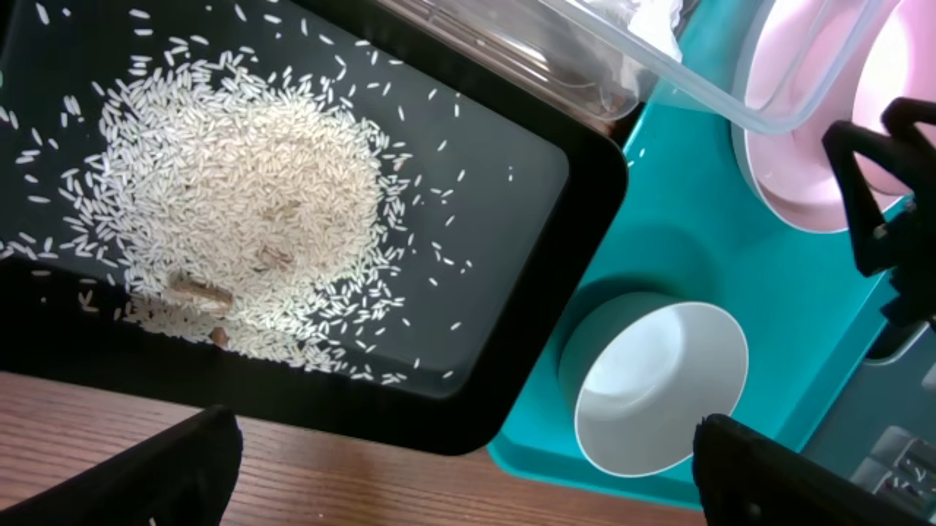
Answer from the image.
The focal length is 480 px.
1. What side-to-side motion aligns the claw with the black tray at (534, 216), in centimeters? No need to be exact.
right: 4 cm
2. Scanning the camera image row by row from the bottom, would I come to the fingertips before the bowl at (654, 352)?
yes
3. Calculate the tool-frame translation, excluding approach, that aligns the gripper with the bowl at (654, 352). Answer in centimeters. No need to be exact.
right: 13 cm, down: 13 cm
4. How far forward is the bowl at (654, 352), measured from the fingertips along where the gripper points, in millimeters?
196 mm
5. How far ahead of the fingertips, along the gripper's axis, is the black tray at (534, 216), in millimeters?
185 mm
